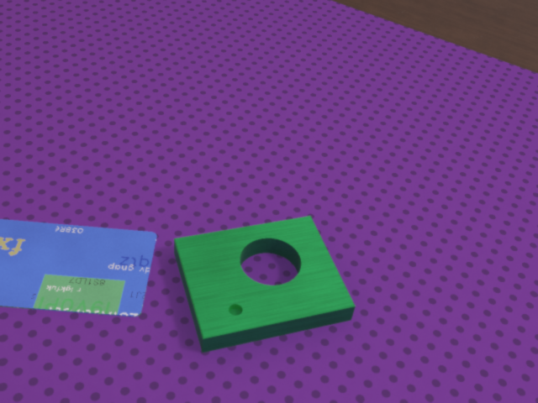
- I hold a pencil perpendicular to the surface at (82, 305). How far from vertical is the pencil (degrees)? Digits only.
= 0
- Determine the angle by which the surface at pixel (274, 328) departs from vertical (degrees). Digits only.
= 0
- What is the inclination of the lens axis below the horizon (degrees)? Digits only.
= 44
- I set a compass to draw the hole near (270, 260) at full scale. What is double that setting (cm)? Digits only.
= 3
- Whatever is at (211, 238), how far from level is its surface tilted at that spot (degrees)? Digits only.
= 0
